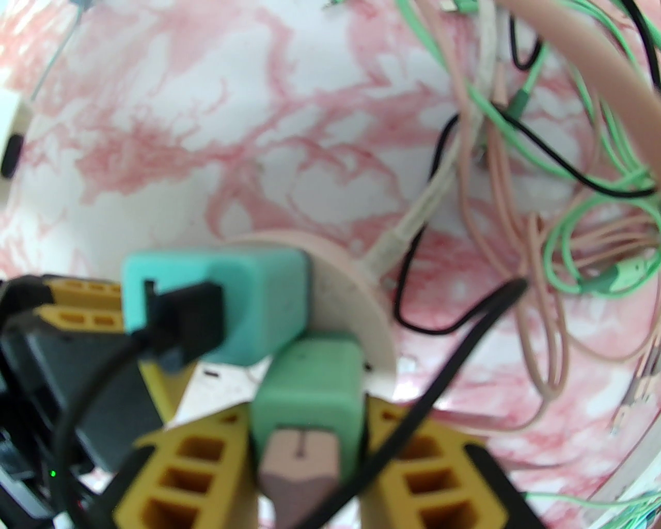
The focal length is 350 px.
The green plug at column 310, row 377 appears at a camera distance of 7.7 cm.
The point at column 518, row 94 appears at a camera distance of 10.8 cm.
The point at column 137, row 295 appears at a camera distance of 7.8 cm.
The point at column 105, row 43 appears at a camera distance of 15.9 cm.
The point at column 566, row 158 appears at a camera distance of 10.9 cm.
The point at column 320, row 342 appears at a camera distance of 10.4 cm.
